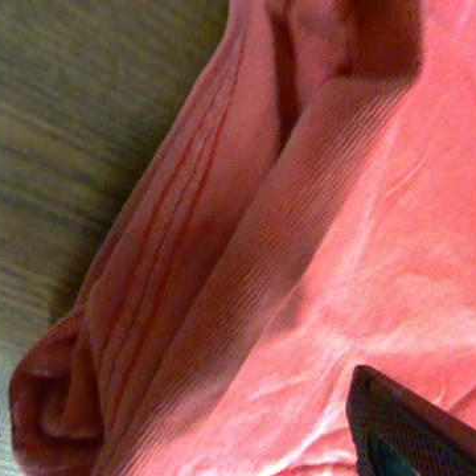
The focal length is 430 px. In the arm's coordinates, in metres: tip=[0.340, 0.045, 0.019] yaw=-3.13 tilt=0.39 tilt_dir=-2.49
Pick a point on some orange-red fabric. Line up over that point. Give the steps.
Orange-red fabric: pixel (355, 226)
Going straight down, the gripper lands at: (172, 390)
Error right in the image ≈ 0.064 m
Error up in the image ≈ 0.029 m
Image right, in the arm's axes = (cos(yaw), sin(yaw)) = (cos(-3.13), sin(-3.13)) = (-1.000, -0.012)
Image up, in the arm's axes = (-sin(yaw), cos(yaw)) = (0.012, -1.000)
Move = error right * image right + error up * image up = 0.064 * (-1.000, -0.012) + 0.029 * (0.012, -1.000) = (-0.064, -0.030) m
Goal = tip + move = (0.340, 0.045) + (-0.064, -0.030) = (0.276, 0.015) m
Distance to move = sqrt((-0.064)^2 + (-0.030)^2) = 0.071 m
Lined up before the move (within 0.02 m)? 0.071 >= 0.02, so no
